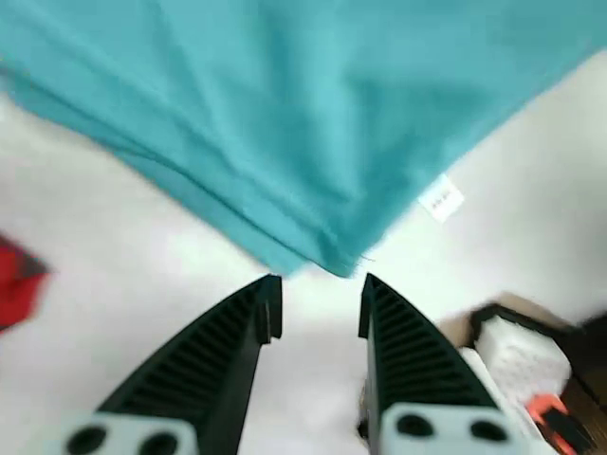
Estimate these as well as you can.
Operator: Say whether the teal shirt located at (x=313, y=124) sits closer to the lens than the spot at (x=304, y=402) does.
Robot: Yes
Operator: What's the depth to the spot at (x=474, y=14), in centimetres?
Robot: Around 14.6 cm
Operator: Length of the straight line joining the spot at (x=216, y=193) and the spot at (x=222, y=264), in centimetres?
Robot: Around 3.8 cm
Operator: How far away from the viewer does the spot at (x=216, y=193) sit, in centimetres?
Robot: Around 17.4 cm
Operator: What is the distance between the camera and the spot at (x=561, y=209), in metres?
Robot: Around 0.203 m
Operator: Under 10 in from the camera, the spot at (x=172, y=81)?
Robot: Yes
